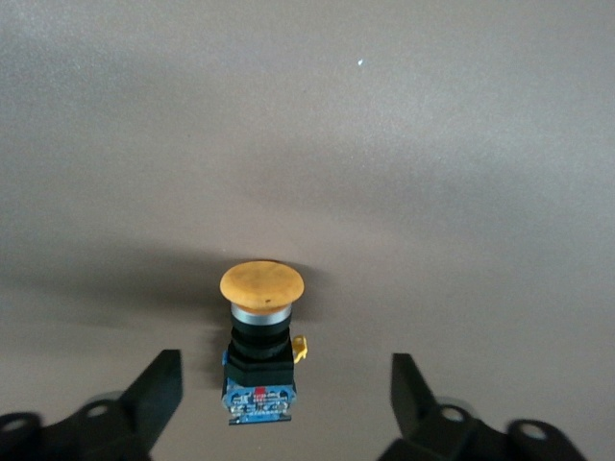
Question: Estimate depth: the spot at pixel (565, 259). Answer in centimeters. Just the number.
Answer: 22.0

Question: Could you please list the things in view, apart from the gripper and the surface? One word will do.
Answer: Button

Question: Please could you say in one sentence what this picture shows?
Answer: It shows a push button with a yellow-orange mushroom-shaped head on a plain grey surface, between two black gripper fingers.

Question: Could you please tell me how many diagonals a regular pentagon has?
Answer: Five diagonals

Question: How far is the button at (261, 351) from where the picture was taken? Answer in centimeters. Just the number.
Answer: 17.5

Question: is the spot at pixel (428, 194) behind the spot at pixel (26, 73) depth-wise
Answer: Yes.

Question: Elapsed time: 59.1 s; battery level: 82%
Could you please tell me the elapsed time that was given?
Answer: The elapsed time is 59.1 s.

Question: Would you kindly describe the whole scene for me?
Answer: A push button with a rounded yellow-orange top, a silver collar and a black and blue body lies on a plain greyish surface. Two black gripper fingers reach in from the bottom corners. Soft shadows fall across the surface, and a tiny bright speck can be seen near the top.

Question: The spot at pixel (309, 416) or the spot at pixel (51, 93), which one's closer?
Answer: spot at pixel (51, 93)

